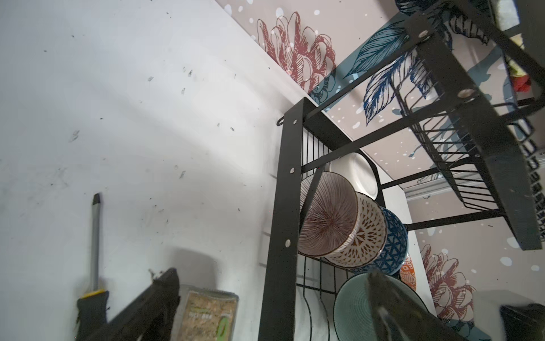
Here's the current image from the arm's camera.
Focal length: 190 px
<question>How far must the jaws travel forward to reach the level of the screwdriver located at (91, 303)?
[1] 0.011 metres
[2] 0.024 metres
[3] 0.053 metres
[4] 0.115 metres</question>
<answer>2</answer>
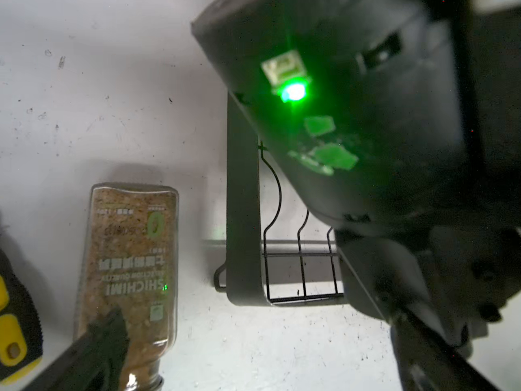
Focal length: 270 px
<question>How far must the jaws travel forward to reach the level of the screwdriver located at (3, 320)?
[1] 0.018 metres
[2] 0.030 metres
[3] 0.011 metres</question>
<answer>2</answer>
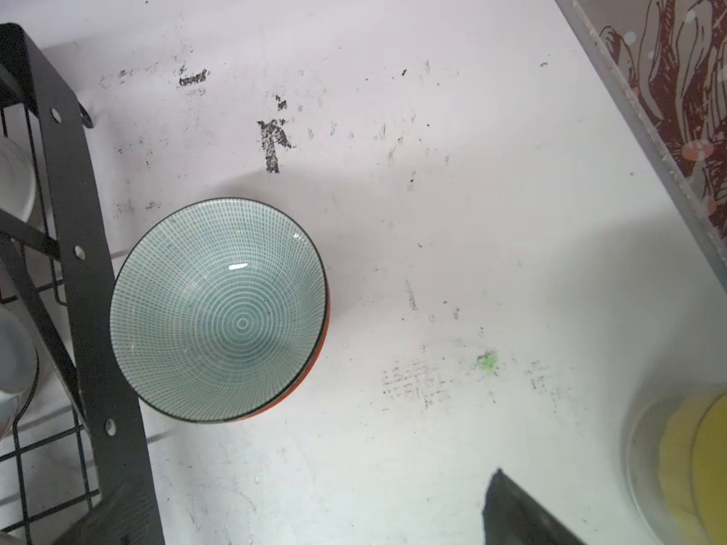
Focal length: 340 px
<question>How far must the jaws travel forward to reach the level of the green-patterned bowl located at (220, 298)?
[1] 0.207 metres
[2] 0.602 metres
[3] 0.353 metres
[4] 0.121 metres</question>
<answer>4</answer>
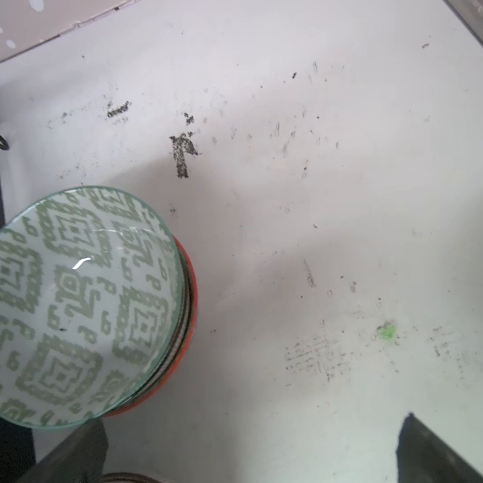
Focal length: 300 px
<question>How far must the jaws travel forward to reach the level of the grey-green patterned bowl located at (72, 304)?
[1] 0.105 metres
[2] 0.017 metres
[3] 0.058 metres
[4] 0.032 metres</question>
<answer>1</answer>
